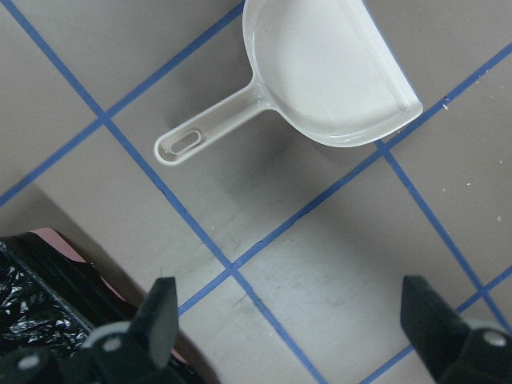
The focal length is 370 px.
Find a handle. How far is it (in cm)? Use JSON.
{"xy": [214, 123], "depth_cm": 44.1}
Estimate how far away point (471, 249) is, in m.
0.493
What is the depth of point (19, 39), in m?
0.420
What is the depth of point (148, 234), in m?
0.460
